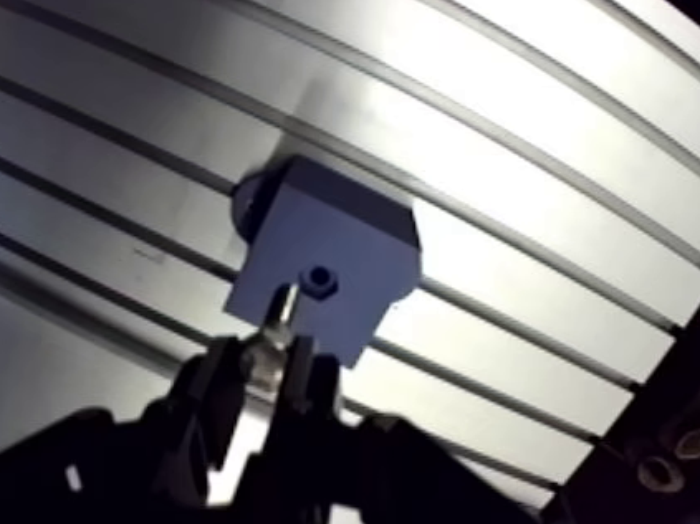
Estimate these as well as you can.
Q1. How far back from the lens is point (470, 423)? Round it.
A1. 42 cm.

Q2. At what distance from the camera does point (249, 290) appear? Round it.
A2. 31 cm.

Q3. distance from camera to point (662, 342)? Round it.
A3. 39 cm.

